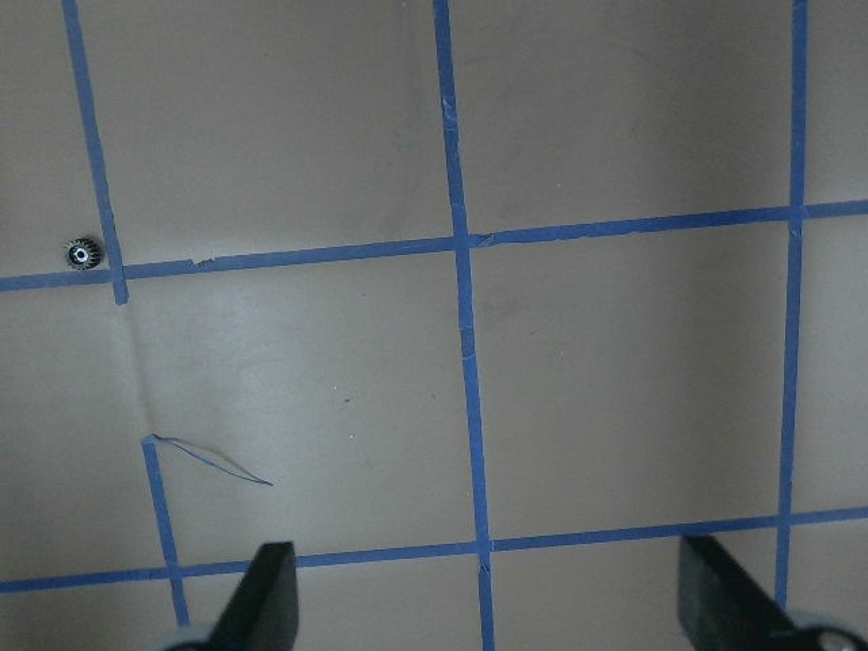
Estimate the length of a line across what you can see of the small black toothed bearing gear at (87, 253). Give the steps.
Actual size ≈ 2.4 cm
Endpoints: (65, 253), (101, 253)
Size in pixels = 101 - 65 = 36 px
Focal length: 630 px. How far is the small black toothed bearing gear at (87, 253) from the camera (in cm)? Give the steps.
Distance = focal length · actual size / size in pixels = 630 · 2.4 / 36 = 42.0 cm
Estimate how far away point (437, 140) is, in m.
0.435
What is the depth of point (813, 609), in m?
0.518
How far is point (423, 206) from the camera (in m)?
0.444
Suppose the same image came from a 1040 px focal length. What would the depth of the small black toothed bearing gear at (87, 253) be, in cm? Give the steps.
Distance = focal length · actual size / size in pixels = 1040 · 2.4 / 36 = 69.3 cm
